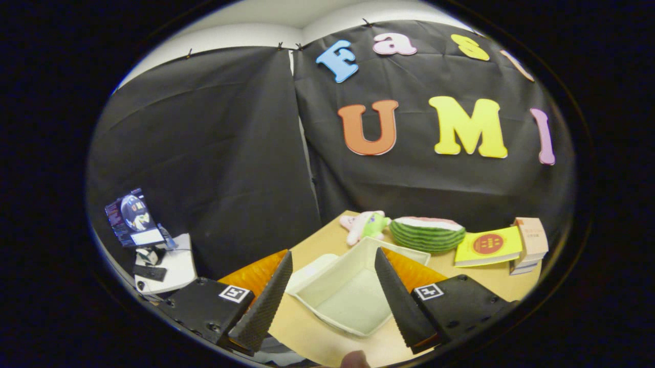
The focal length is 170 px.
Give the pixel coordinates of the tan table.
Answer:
[479, 276]

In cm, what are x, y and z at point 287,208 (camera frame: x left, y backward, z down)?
(28.4, -101.8, 12.7)

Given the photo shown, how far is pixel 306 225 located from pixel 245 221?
41.2 centimetres

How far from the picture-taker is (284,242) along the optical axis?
1.025 metres

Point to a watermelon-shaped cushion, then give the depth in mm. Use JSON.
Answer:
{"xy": [427, 234], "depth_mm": 475}

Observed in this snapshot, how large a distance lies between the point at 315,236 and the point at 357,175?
441mm

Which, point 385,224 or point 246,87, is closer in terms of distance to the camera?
point 385,224

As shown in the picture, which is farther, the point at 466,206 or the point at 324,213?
the point at 324,213

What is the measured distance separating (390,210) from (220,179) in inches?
37.32

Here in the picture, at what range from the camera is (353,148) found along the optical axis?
0.898 m

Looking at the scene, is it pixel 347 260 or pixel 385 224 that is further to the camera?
pixel 385 224

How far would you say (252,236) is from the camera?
34.95 inches

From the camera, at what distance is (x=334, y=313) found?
33.0 cm

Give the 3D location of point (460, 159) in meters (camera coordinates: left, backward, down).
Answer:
(-0.562, -0.576, -0.157)

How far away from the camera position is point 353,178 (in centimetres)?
93.5

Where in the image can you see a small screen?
(134, 217)

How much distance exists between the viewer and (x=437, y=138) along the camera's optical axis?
24.27 inches

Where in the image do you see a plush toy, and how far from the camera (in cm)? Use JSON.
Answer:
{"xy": [364, 225], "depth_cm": 63.3}

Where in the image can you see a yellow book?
(488, 246)

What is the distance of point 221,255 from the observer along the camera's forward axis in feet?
2.518

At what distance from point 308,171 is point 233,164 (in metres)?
0.482

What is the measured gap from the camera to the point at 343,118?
88.0 centimetres
